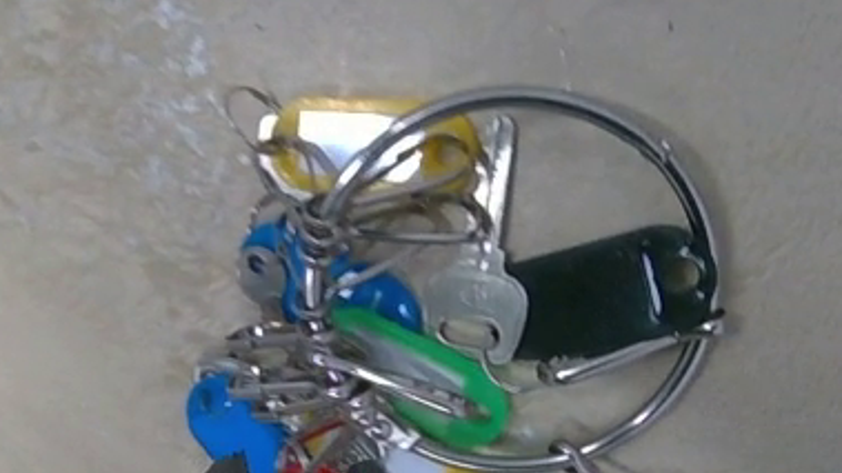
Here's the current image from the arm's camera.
In standard image pixel coordinates, would the check x(the blue-tagged key at (x=225, y=425)) < x(the black-tagged key at (x=605, y=296)) pass?
Options: yes | no
Answer: yes
Which side of the blue-tagged key at (x=225, y=425) is the midpoint between the blue-tagged key at (x=225, y=425) and the black-tagged key at (x=605, y=296), right or left?
Options: left | right
Answer: right
